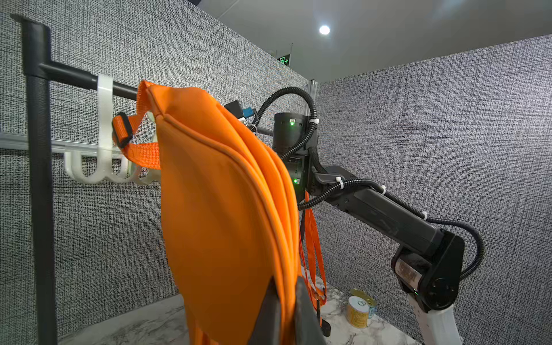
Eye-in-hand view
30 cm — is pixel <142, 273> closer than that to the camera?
no
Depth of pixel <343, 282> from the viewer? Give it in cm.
About 90.1 cm from the camera.
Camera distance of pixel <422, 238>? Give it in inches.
12.8 in or so.
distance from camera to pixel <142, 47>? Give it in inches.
21.7 in, roughly.
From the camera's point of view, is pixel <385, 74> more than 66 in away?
no
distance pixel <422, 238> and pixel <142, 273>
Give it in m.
I'd say 0.788 m.
